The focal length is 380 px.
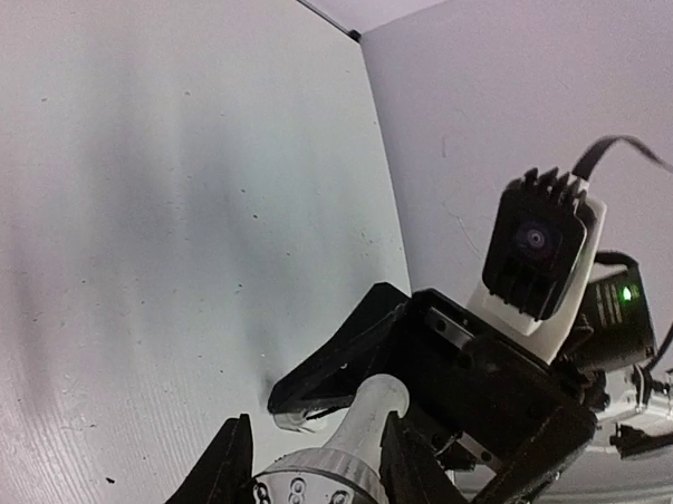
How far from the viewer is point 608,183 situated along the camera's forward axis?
543mm

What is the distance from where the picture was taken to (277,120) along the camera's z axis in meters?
0.444

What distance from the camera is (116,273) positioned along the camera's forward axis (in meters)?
0.250

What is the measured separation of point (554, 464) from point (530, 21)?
0.766 meters

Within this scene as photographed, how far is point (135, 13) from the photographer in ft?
0.909

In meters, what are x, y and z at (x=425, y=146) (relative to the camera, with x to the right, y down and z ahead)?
(0.176, -0.205, 0.710)

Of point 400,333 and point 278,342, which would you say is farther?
point 278,342

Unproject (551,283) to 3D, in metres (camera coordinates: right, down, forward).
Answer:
(0.084, 0.013, 0.132)

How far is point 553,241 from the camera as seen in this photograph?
12.4cm

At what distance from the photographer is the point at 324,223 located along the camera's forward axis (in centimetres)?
49.7

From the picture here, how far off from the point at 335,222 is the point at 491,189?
32.7cm

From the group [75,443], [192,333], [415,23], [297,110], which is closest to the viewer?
[75,443]

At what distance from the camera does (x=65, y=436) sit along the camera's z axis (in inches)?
7.48

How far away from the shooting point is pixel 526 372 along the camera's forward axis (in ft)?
0.464

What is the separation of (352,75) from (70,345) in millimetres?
631

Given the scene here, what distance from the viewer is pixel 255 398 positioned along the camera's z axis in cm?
34.8

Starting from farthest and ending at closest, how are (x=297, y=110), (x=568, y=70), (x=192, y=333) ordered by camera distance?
(x=568, y=70), (x=297, y=110), (x=192, y=333)

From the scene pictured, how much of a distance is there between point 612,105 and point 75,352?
81.3 centimetres

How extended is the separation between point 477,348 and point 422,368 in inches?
1.34

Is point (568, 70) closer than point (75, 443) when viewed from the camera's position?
No

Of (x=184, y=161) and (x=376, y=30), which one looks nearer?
(x=184, y=161)

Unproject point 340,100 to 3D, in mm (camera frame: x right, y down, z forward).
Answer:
(9, -250, 596)

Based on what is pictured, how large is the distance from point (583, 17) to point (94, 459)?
3.061ft
